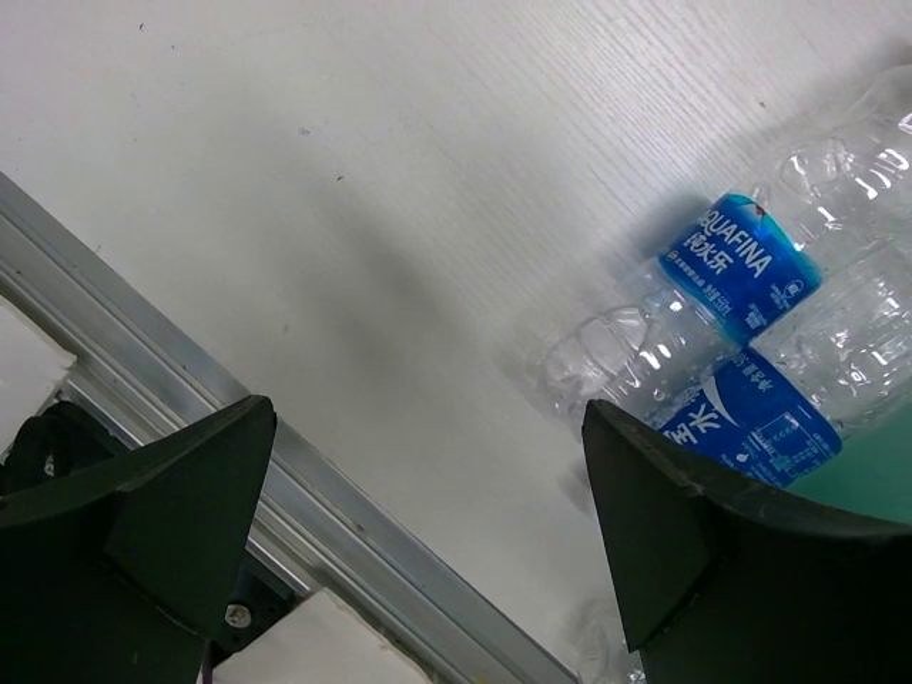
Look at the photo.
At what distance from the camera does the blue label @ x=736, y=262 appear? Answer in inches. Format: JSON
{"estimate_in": 8.8}

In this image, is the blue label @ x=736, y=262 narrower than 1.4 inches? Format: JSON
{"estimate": false}

